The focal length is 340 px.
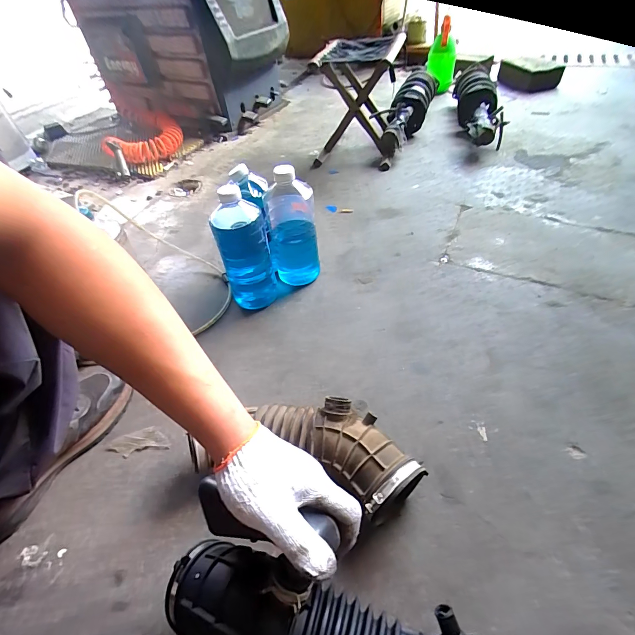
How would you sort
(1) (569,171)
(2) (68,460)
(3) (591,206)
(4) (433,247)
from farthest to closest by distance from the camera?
(1) (569,171), (3) (591,206), (4) (433,247), (2) (68,460)

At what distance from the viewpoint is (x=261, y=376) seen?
0.632 metres

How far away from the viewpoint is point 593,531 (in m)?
0.432

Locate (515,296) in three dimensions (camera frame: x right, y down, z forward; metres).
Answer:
(0.417, -0.045, 0.711)

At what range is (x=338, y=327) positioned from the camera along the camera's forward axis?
698 mm

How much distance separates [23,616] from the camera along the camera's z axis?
0.427m

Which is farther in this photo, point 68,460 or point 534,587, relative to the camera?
point 68,460

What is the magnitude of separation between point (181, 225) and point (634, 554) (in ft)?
3.692

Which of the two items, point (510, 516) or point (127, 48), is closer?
point (510, 516)

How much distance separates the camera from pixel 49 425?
17.92 inches

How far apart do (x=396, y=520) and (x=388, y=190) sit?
0.887 meters

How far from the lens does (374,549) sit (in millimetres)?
434

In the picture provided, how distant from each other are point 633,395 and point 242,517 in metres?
0.630

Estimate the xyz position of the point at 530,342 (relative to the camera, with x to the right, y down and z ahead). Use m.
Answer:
(0.399, 0.047, 0.633)

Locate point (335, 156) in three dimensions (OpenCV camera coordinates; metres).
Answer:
(0.064, -0.564, 1.181)

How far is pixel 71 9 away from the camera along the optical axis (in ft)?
4.868

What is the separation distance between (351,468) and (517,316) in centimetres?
47.3

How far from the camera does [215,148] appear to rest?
4.351 feet

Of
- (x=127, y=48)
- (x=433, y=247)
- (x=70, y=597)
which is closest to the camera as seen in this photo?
(x=70, y=597)

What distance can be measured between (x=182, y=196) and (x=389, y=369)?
91.9cm

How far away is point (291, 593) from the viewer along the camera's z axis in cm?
30.8

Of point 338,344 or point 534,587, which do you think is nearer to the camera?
point 534,587

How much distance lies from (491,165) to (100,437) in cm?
129.9
